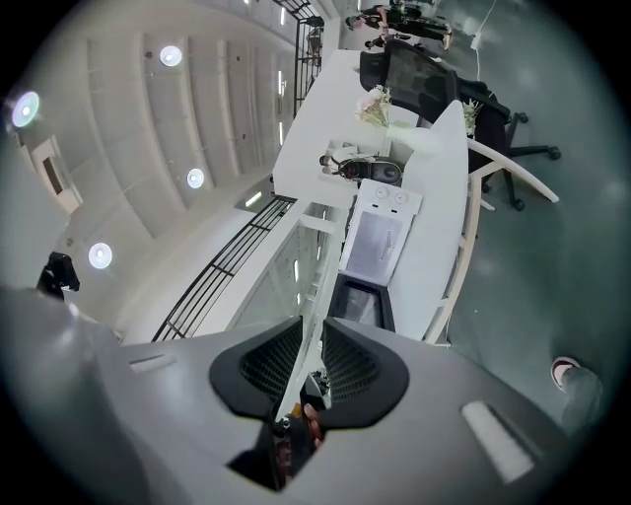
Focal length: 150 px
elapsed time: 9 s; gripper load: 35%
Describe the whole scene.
A dark two-fingered gripper is in the foreground, and the view is turned on its side. Beyond it is a white table with a curved edge, holding a white appliance-like object with two round knobs, some flowers and other items. A black office chair stands on a grey-green floor, people are in the background, and round lights hang from a white ceiling.
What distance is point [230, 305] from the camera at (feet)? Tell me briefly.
Roughly 8.1ft from the viewpoint.
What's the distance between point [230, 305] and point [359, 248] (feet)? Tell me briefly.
Roughly 9.1ft.
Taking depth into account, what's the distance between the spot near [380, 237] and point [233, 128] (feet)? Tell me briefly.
roughly 20.6ft
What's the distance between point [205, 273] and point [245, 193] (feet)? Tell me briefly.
Roughly 10.6ft in a straight line.
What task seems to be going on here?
The gripper seems to be working with the panel or door of a white appliance on a white table, though the exact task isn't clear.
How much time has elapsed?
The elapsed time is 9 s.
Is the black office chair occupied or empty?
Empty
